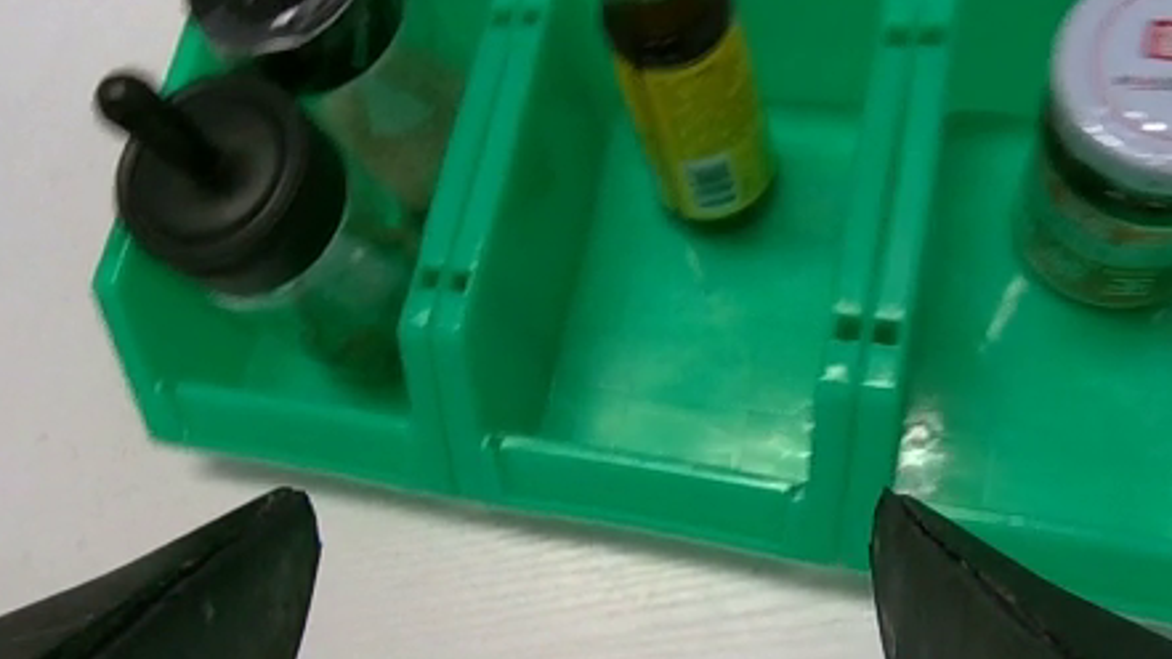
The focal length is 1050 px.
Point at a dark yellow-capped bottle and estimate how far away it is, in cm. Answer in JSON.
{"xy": [679, 49], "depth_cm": 27.3}
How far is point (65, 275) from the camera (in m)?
0.43
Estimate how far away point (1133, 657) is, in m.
0.09
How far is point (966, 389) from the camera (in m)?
0.34
